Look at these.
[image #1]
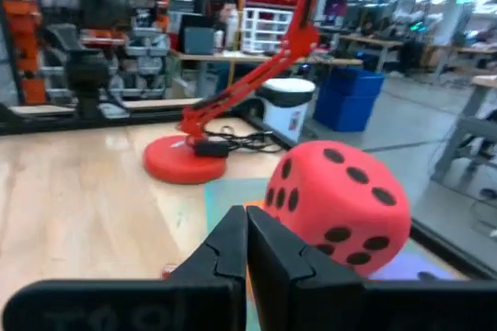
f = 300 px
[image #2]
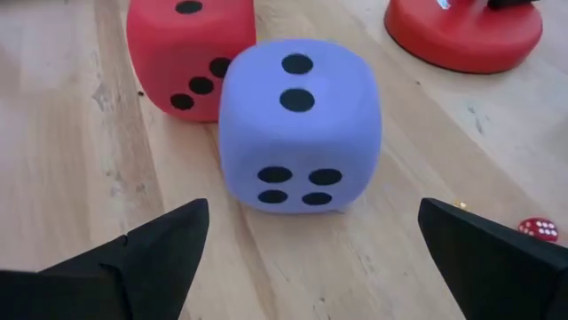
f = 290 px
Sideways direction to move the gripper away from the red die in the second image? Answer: Right.
